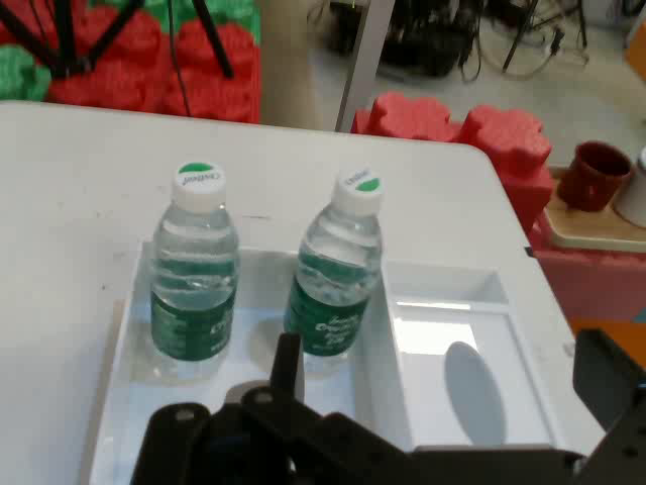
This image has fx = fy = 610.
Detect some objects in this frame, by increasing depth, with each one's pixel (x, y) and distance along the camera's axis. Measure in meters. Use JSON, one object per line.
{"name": "clear plastic water bottle", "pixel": [195, 262], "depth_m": 0.390}
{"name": "clear plastic water bottle", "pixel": [338, 269], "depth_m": 0.416}
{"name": "white plastic tray", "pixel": [439, 356], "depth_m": 0.451}
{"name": "black tripod", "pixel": [65, 63], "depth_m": 0.822}
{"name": "green plastic block", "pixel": [20, 77], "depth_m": 0.834}
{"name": "red plastic block", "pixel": [115, 84], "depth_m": 0.843}
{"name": "red plastic block", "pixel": [209, 96], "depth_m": 0.858}
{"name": "red plastic block", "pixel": [393, 113], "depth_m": 0.898}
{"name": "red plastic block", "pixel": [514, 141], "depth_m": 0.911}
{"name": "red plastic block", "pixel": [139, 41], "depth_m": 0.929}
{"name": "red plastic block", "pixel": [529, 196], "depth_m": 0.933}
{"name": "red plastic block", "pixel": [194, 50], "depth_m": 0.941}
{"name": "red plastic block", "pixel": [360, 123], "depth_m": 0.944}
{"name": "dark red cup", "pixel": [597, 171], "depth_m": 1.019}
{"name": "wooden tray", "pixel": [568, 227], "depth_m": 1.033}

